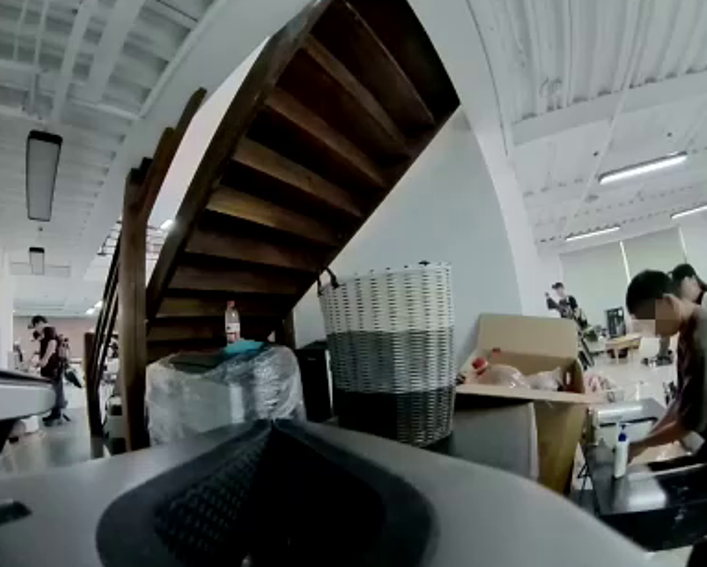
Would you say the surface at (x=423, y=324) or the surface at (x=65, y=460) is farther from the camera?
=> the surface at (x=65, y=460)
Would you say the surface at (x=170, y=398) or the surface at (x=335, y=250) is farther from the camera?
=> the surface at (x=335, y=250)
Would you say the surface at (x=253, y=85) or the surface at (x=32, y=427) is farther from the camera?
=> the surface at (x=32, y=427)
does the surface at (x=331, y=189) sit further than 1.2 meters away from the lens
=> yes
Distance from the surface at (x=65, y=460) to the surface at (x=32, y=427)? Report lengths in metres.
=> 1.55 meters
